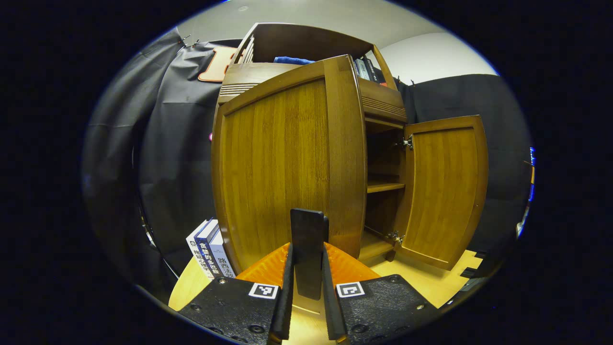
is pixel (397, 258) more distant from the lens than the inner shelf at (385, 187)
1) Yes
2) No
1
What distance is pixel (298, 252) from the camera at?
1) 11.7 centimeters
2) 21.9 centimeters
1
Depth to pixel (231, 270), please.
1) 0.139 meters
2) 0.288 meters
2
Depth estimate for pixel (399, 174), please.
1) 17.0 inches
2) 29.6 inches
1
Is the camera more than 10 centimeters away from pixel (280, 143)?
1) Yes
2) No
1
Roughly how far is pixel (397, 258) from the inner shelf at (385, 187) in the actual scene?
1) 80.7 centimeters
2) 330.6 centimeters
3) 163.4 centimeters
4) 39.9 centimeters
4
